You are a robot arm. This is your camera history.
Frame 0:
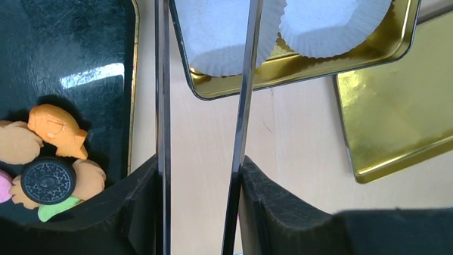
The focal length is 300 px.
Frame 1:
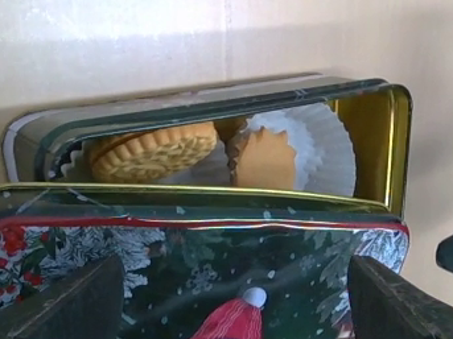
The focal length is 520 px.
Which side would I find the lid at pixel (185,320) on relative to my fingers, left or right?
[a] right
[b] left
[b] left
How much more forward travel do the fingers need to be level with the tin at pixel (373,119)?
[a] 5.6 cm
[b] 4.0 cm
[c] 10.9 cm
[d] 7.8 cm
[c] 10.9 cm
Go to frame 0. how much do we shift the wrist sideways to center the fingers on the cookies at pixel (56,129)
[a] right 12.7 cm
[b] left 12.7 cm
[b] left 12.7 cm
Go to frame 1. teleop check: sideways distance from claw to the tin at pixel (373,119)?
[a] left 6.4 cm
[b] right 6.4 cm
[b] right 6.4 cm
